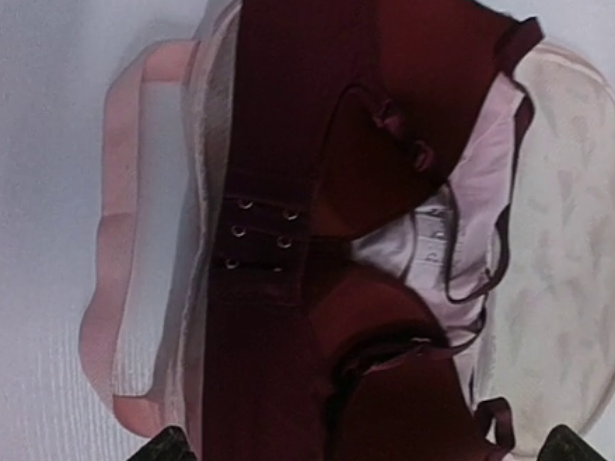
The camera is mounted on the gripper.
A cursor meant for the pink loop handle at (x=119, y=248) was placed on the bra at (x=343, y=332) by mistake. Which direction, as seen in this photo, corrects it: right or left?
left
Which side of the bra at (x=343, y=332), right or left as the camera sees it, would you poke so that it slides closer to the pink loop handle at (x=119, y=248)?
right
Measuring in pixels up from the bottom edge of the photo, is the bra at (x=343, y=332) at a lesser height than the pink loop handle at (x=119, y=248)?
yes
